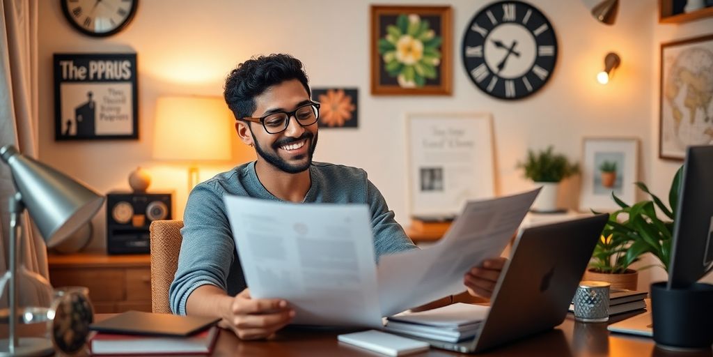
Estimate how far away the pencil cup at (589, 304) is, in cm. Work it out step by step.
Opposite edges: (591, 281), (591, 322)
Physical span ≈ 8.4 cm
Apparent span = 322 − 281 = 41 px
Focal length ≈ 850 px
Distance = focal length × physical span / apparent span = 850 × 8.4 / 41 = 174.1 cm
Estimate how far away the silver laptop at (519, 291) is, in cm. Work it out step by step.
Opposite edges: (432, 345), (608, 215)
Physical span ≈ 39.3 cm
Apparent span = √((608 − 432)² + (345 − 215)²) = 219 px
Distance = focal length × physical span / apparent span = 850 × 39.3 / 219 = 152.5 cm
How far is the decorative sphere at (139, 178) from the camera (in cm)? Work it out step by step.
Opposite edges: (140, 166), (140, 193)
Physical span ≈ 12.2 cm
Apparent span = 193 − 166 = 27 px
Distance = focal length × physical span / apparent span = 850 × 12.2 / 27 = 384.1 cm
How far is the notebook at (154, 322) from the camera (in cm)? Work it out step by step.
Opposite edges: (94, 321), (209, 328)
Physical span ≈ 20.5 cm
Apparent span = √((209 − 94)² + (328 − 321)²) = 115 px
Distance = focal length × physical span / apparent span = 850 × 20.5 / 115 = 151.5 cm
